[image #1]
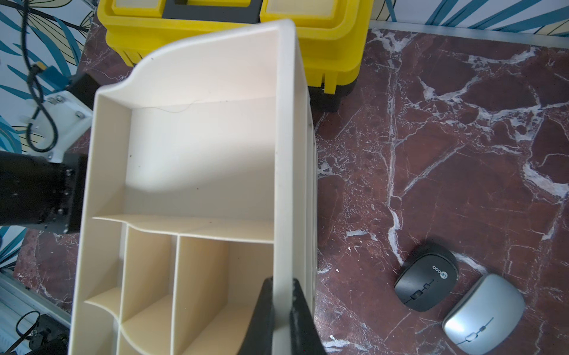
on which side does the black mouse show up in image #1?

right

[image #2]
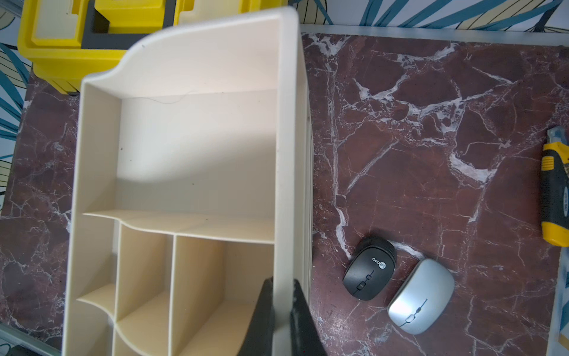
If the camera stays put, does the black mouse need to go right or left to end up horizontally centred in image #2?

left

